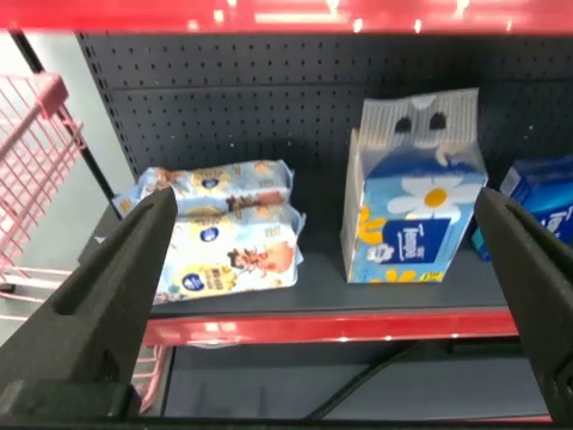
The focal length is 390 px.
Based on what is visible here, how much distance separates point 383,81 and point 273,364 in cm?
63.8

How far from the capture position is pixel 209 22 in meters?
0.226

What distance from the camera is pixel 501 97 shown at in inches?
23.89

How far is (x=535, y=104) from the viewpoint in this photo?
614 mm

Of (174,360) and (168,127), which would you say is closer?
(168,127)

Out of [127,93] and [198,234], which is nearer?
[198,234]

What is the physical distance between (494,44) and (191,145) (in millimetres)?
490

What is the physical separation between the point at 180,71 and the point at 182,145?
0.453ft

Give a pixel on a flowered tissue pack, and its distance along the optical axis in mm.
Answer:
(414, 215), 447 mm

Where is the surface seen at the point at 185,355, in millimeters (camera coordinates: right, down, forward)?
(-230, 323, 913)

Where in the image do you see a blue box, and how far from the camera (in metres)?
(564,197), 0.492 metres

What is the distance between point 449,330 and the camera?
21.02 inches

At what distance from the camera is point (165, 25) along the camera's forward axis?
0.226 metres

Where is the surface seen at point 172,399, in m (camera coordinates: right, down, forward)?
(-0.243, 0.395, 0.849)

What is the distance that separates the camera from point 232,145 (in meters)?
0.681

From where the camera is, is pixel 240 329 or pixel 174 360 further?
pixel 174 360

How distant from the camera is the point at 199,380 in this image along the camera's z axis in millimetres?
873

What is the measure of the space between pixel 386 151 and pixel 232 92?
0.288 meters

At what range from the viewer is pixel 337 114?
0.631m
